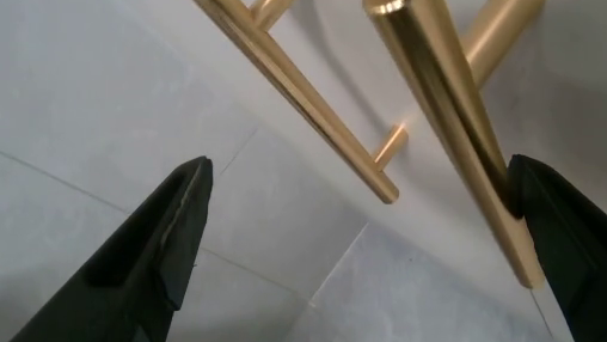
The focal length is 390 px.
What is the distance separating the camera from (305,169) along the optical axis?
2.389 feet

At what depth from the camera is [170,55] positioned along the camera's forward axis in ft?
1.765

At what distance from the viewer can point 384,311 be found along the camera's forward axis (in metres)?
0.788

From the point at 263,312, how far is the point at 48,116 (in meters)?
0.550

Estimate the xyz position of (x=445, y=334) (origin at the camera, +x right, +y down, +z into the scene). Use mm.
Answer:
(259, 298, 688)

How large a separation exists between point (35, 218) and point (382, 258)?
2.013 ft

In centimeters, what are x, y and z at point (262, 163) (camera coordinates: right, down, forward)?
(-6.9, -1.3, 67.5)

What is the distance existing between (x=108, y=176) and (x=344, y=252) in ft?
1.735

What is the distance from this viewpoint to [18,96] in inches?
18.65

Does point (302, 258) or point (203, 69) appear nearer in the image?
point (203, 69)

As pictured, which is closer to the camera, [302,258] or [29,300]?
[29,300]

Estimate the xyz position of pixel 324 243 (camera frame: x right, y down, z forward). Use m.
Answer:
(0.047, 0.157, 0.842)

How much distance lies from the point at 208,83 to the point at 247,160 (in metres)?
0.145

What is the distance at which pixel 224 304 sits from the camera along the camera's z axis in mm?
760

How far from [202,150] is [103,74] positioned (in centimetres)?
16.3

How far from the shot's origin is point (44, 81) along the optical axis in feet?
1.575

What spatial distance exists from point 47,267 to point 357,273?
57.0 cm

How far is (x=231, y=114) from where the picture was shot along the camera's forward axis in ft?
2.009

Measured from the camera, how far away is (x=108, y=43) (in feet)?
1.630

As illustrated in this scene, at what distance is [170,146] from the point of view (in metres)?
0.578

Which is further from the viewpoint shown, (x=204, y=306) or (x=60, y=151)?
(x=204, y=306)
